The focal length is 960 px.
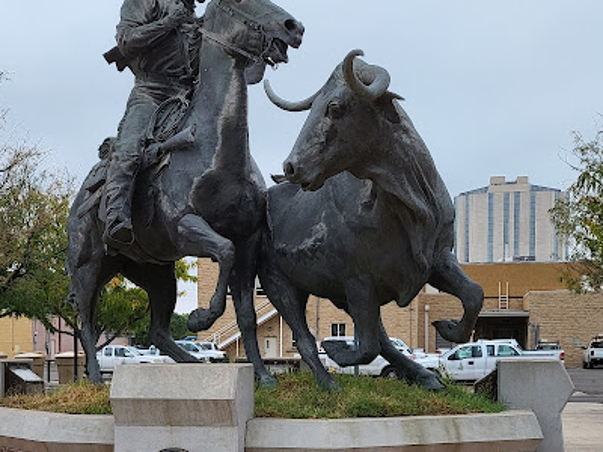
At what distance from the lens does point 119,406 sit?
5.90 meters

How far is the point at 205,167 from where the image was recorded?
7343 mm

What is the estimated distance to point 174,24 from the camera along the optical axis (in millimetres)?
8042

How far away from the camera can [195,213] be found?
23.8 ft

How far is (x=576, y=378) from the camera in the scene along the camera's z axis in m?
37.3

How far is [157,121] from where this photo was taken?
25.9 feet

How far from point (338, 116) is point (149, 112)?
220 centimetres

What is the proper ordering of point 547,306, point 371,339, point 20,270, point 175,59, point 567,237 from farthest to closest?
point 547,306 > point 567,237 > point 20,270 > point 175,59 > point 371,339

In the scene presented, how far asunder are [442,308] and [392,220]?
38.3 m

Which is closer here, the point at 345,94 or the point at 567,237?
the point at 345,94

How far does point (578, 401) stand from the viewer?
24.2m

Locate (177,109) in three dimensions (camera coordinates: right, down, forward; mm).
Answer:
(-1029, -968, 7908)

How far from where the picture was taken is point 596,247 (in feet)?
53.0

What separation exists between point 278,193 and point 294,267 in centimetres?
77

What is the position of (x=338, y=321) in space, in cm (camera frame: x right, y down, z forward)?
(163, 426, 4291)

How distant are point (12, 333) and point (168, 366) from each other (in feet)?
174

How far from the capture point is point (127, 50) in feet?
26.7

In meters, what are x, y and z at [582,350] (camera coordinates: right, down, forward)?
(13.79, 6.12, 48.21)

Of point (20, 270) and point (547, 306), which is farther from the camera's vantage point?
point (547, 306)

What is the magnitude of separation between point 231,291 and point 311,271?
0.84 meters

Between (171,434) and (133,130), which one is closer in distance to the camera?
(171,434)

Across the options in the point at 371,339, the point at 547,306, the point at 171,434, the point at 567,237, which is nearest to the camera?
the point at 171,434

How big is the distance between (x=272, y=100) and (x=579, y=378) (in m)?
32.6
